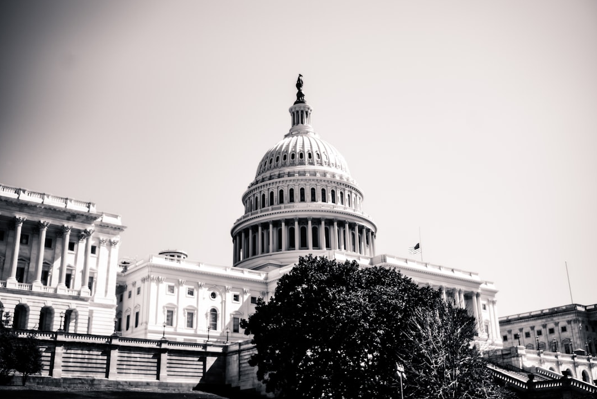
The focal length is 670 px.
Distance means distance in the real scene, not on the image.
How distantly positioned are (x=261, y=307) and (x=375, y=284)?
10.4 m

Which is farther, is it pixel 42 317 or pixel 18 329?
pixel 42 317

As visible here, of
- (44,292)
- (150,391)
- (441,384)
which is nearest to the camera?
(441,384)

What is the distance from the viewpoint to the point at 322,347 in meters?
54.6

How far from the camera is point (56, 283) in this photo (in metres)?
77.8

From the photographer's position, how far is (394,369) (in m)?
54.1

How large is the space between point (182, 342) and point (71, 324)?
13.7 metres

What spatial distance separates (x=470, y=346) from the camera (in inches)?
2474

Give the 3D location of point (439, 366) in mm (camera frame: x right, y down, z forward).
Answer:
(11130, 13180, 53176)

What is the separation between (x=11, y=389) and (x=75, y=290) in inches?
913

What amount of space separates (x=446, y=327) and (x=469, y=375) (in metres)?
4.28

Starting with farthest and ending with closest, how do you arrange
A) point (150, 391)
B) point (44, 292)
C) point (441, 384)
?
point (44, 292) > point (150, 391) > point (441, 384)

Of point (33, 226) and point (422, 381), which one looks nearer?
point (422, 381)

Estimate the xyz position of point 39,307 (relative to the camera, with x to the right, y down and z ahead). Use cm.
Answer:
(-2802, 1171, 7280)

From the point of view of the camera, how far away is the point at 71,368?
62331 mm

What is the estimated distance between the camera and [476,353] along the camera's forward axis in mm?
55176

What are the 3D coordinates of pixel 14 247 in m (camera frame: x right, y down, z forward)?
(-31.63, 5.34, 74.93)

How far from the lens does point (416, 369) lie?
5446 cm

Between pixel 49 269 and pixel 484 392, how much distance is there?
167 ft

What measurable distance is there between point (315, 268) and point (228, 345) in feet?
61.5

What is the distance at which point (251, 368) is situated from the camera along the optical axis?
2684 inches

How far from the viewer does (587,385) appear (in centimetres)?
6167

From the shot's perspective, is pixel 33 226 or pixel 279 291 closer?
pixel 279 291
